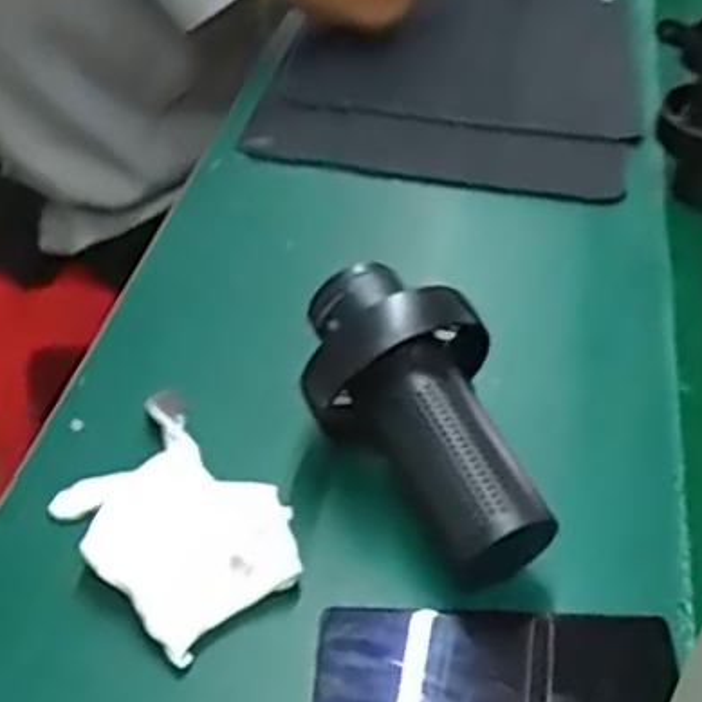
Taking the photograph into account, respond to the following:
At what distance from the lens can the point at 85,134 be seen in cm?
98.9

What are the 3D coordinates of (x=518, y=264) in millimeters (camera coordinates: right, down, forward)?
(115, -59, 713)

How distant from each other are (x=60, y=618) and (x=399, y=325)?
0.695 ft

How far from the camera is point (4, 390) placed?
45.77 inches

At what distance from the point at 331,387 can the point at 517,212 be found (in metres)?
0.281

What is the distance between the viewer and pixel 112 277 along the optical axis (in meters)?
1.098

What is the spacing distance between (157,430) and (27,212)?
61.7cm

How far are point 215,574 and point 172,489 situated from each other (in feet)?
0.197

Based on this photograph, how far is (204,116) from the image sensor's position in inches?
38.04

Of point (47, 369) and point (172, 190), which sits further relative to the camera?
point (47, 369)

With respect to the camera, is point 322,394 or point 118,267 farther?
point 118,267

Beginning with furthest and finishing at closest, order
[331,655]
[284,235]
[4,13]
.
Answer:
1. [4,13]
2. [284,235]
3. [331,655]

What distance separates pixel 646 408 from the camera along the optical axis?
0.603m

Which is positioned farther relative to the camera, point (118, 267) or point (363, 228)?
point (118, 267)

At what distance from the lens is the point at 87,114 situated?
97.9 centimetres

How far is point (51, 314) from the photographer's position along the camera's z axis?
3.669 ft

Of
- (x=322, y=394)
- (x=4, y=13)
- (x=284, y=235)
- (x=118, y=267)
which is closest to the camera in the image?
(x=322, y=394)

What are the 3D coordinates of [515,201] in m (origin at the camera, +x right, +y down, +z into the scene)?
(0.118, -0.107, 0.751)

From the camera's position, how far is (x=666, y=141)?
75.3cm

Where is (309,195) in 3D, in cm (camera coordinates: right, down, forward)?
(-2.9, -11.3, 77.5)

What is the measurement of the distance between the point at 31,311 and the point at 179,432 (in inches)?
24.29

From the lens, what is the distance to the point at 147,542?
496mm

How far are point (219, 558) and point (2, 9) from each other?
63.9cm
